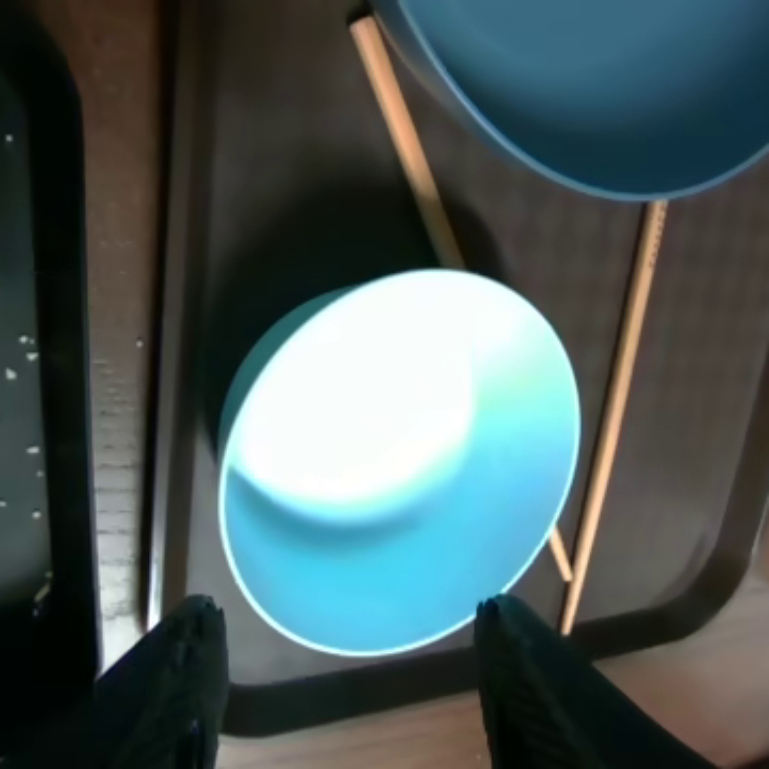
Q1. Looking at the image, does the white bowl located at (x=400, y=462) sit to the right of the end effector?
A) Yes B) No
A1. A)

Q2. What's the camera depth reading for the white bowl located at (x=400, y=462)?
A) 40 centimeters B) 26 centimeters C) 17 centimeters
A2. B)

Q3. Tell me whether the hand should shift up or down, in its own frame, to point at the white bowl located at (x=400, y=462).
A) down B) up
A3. A)

